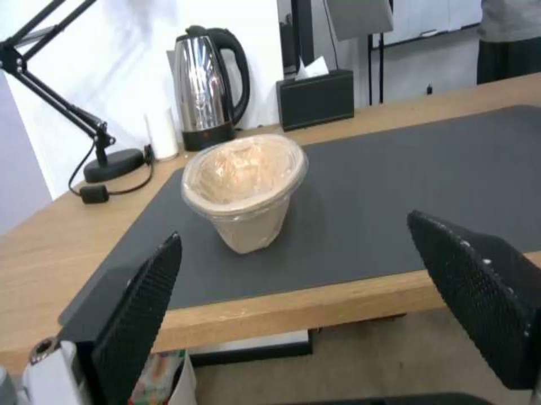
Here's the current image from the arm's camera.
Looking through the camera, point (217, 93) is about 776 millimetres away.
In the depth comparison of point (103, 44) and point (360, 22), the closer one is point (103, 44).
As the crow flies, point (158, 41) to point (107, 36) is 172 millimetres.
